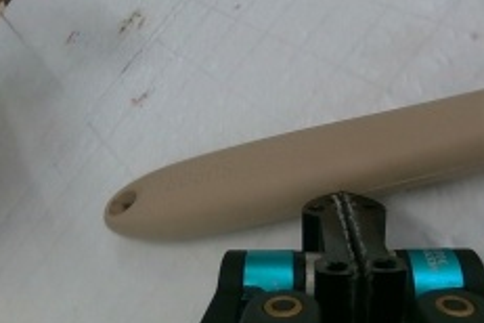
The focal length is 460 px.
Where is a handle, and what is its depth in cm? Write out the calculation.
Pixel: (434, 154)
Edge pixels: (416, 106), (434, 182)
Size in the image = √((434 - 416)² + (182 - 106)²) = 78 px
Actual size ≈ 1.8 cm
Distance = focal length · actual size / size in the image = 460 · 1.8 / 78 = 10.6 cm
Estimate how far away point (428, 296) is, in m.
0.069
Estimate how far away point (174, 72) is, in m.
0.180
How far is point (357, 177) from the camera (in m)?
0.095
